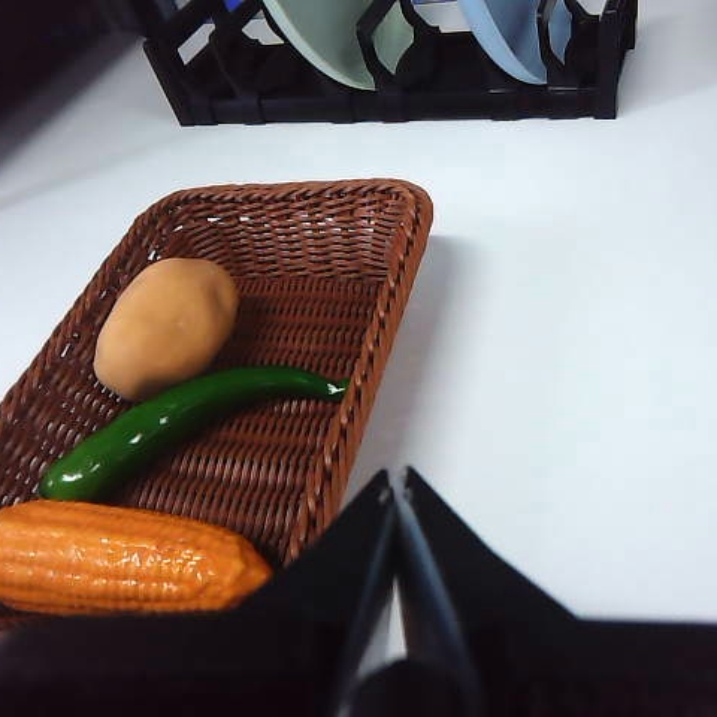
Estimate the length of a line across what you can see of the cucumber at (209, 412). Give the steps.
True size ≈ 14.0 cm
Edge pixels: (41, 482), (308, 371)
Size in the image = √((308 − 41)² + (482 − 371)²) = 289 px
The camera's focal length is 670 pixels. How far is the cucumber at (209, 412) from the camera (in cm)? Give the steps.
Depth = focal length × true size ÷ size in the image = 670 × 14.0 ÷ 289 = 32.5 cm
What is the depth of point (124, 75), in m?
0.787
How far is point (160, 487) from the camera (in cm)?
34.7
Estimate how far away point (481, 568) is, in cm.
9.0
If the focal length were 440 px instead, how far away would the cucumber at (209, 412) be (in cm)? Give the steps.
Depth = focal length × true size ÷ size in the image = 440 × 14.0 ÷ 289 = 21.3 cm
